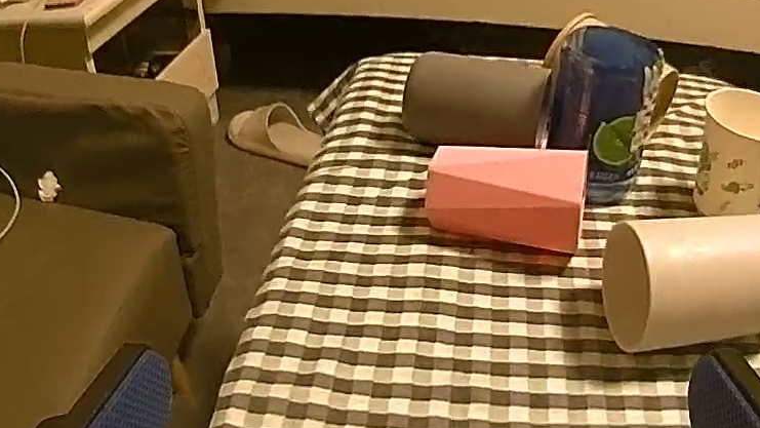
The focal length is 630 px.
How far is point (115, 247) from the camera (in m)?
0.677
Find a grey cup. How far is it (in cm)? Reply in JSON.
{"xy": [478, 99], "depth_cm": 44.2}
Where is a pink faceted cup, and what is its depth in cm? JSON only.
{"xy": [509, 196], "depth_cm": 36.8}
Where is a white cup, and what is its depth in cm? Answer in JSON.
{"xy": [704, 283], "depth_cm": 29.5}
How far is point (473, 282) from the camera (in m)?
0.372
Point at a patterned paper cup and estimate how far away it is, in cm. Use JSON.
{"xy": [745, 153], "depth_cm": 37.3}
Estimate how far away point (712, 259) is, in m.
0.299
